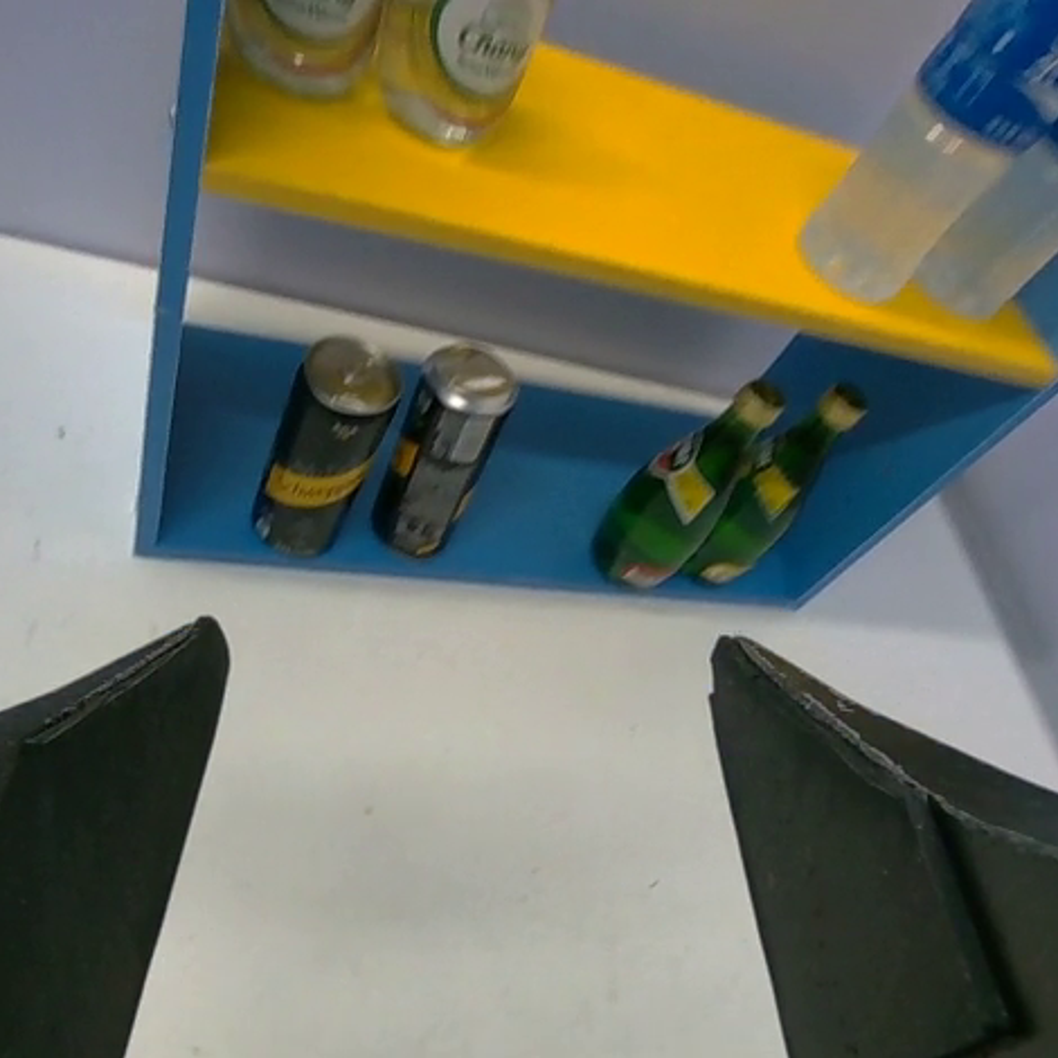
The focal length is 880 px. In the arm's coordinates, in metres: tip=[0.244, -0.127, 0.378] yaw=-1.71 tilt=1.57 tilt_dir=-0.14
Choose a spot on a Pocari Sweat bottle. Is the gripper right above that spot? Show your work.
Pocari Sweat bottle: pixel (1011, 66)
Where the gripper would land: (173, 1036)
Gap right in the image: about 0.218 m
Gap up in the image: about 0.324 m
Image right, in the arm's axes = (cos(yaw), sin(yaw)) = (cos(-1.71), sin(-1.71)) = (-0.139, -0.990)
Image up, in the arm's axes = (-sin(yaw), cos(yaw)) = (0.990, -0.139)
Move = gap right * image right + gap up * image up = 0.218 * (-0.139, -0.990) + 0.324 * (0.990, -0.139) = (0.290, -0.261) m
Target = tip + move = (0.244, -0.127) + (0.290, -0.261) = (0.534, -0.388) m
Length of the move = sqrt(0.290^2 + (-0.261)^2) = 0.390 m
Lined up (within 0.02 m)? 0.390 >= 0.02, so no
